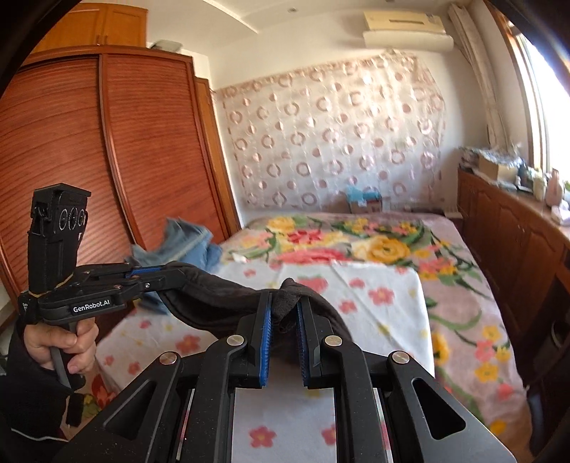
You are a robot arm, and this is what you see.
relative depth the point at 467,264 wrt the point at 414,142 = -0.82 metres
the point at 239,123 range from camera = 2.11 metres
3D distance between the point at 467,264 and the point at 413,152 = 1.32 metres
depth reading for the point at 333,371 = 0.07 metres
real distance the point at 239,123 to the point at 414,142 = 1.79 metres
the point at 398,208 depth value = 1.91 metres
